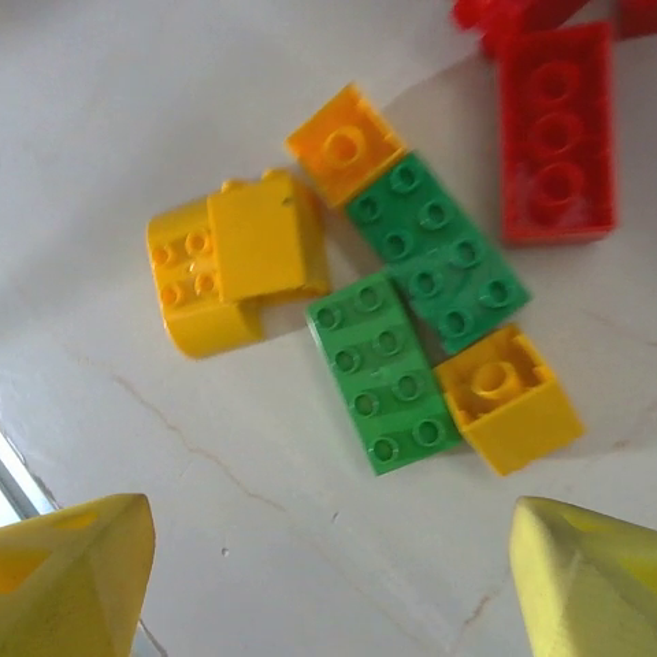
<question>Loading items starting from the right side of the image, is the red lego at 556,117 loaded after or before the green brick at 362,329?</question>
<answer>before</answer>
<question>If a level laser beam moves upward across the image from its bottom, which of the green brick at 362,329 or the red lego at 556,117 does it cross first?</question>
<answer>the green brick</answer>
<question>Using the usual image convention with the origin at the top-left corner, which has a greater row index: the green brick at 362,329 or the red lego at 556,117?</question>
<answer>the green brick</answer>
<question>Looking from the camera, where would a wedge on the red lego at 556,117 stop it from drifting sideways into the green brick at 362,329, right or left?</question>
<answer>left</answer>
